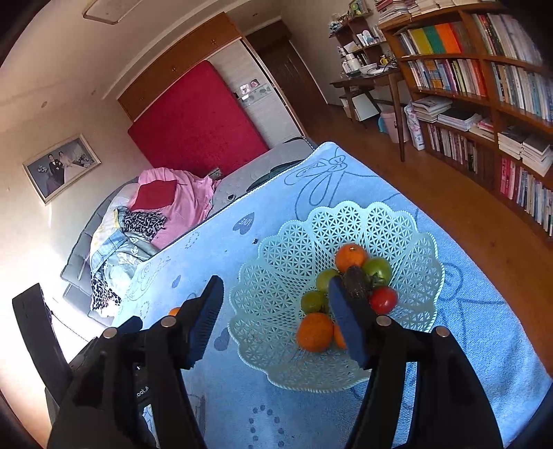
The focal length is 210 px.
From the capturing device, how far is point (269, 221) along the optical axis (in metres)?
0.427

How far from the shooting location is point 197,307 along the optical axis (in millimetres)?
88

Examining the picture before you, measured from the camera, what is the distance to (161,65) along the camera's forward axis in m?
2.398

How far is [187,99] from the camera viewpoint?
255.6cm

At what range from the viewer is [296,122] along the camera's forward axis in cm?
315.6

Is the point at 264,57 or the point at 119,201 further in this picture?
the point at 264,57

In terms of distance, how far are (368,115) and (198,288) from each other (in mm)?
2820

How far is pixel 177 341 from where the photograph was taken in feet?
0.232

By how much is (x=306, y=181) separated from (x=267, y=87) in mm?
3183

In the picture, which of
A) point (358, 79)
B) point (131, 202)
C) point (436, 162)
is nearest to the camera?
point (436, 162)

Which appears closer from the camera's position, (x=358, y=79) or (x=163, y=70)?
(x=358, y=79)

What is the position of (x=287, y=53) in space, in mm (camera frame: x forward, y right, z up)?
(4001, 335, 4310)

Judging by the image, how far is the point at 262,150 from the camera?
118.30 inches

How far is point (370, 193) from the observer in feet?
1.072

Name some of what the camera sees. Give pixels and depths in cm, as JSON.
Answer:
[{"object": "pale green lattice basket", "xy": [287, 249], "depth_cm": 27.9}, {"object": "dark fruit", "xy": [356, 280], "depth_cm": 18.6}, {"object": "red tomato", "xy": [384, 299], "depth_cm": 16.9}]

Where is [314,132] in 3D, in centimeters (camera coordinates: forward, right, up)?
(332.6, 68.6, 159.4)

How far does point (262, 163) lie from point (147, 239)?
1319mm

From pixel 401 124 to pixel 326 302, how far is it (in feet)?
5.554
